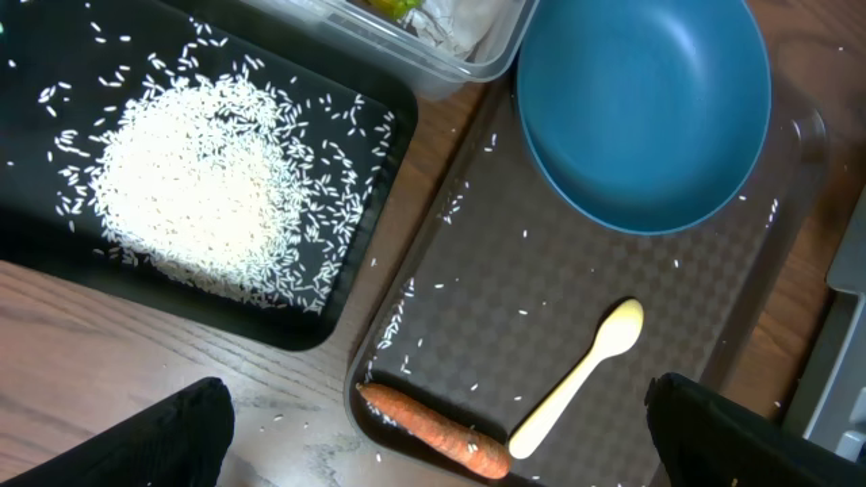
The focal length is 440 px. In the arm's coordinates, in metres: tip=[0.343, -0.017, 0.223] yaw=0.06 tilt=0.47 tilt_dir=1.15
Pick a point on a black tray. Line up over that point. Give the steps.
Black tray: pixel (52, 48)
Where the gripper would land: (360, 276)
Error right in the picture ≈ -0.192 m
Error up in the picture ≈ 0.146 m
Picture right, in the arm's axes = (cos(yaw), sin(yaw)) = (cos(0.06), sin(0.06)) = (0.998, 0.060)
Picture up, in the arm's axes = (-sin(yaw), cos(yaw)) = (-0.060, 0.998)
Move = error right × picture right + error up × picture up = -0.192 × (0.998, 0.060) + 0.146 × (-0.060, 0.998) = (-0.200, 0.134) m
Target = tip + move = (0.343, -0.017) + (-0.200, 0.134) = (0.143, 0.117) m
Distance to move = √((-0.200)² + 0.134²) = 0.241 m
Already lined up (within 0.02 m)? 0.241 ≥ 0.02, so no
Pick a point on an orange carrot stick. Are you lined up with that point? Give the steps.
Orange carrot stick: pixel (458, 441)
Where the gripper would land: (360, 276)
Error right in the picture ≈ 0.071 m
Error up in the picture ≈ -0.120 m
Picture right, in the arm's axes = (cos(yaw), sin(yaw)) = (cos(0.06), sin(0.06)) = (0.998, 0.060)
Picture up, in the arm's axes = (-sin(yaw), cos(yaw)) = (-0.060, 0.998)
Move = error right × picture right + error up × picture up = 0.071 × (0.998, 0.060) + (-0.120) × (-0.060, 0.998) = (0.078, -0.115) m
Target = tip + move = (0.343, -0.017) + (0.078, -0.115) = (0.421, -0.132) m
Distance to move = √(0.078² + (-0.115)²) = 0.139 m
Lined up (within 0.02 m)? 0.139 ≥ 0.02, so no
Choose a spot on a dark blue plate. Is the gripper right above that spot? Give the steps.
Dark blue plate: pixel (644, 69)
Where the gripper would land: (360, 276)
Error right in the picture ≈ 0.225 m
Error up in the picture ≈ 0.168 m
Picture right, in the arm's axes = (cos(yaw), sin(yaw)) = (cos(0.06), sin(0.06)) = (0.998, 0.060)
Picture up, in the arm's axes = (-sin(yaw), cos(yaw)) = (-0.060, 0.998)
Move = error right × picture right + error up × picture up = 0.225 × (0.998, 0.060) + 0.168 × (-0.060, 0.998) = (0.214, 0.181) m
Target = tip + move = (0.343, -0.017) + (0.214, 0.181) = (0.557, 0.164) m
Distance to move = √(0.214² + 0.181²) = 0.280 m
Lined up (within 0.02 m)? 0.280 ≥ 0.02, so no
